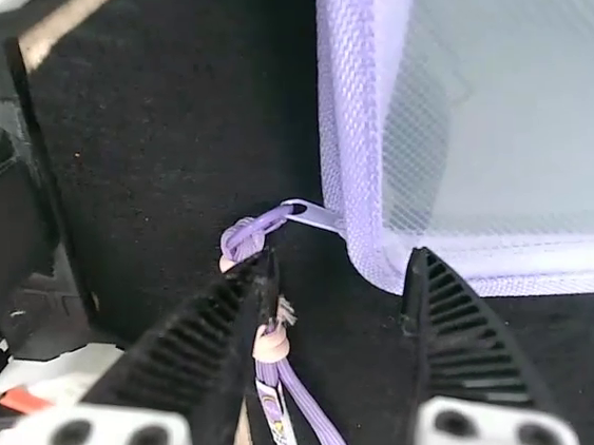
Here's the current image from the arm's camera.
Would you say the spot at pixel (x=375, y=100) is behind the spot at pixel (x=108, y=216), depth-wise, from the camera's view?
no
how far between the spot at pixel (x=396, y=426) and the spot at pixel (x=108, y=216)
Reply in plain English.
The spot at pixel (x=396, y=426) and the spot at pixel (x=108, y=216) are 5.7in apart.
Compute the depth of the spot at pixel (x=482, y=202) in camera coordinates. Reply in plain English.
In camera coordinates, the spot at pixel (x=482, y=202) has a depth of 5.6in.
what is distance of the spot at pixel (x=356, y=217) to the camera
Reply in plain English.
The z-distance from the camera to the spot at pixel (x=356, y=217) is 5.5in.
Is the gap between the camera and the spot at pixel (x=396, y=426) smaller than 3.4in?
no
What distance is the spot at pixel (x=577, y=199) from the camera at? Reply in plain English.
The spot at pixel (x=577, y=199) appears at a camera distance of 5.4in.
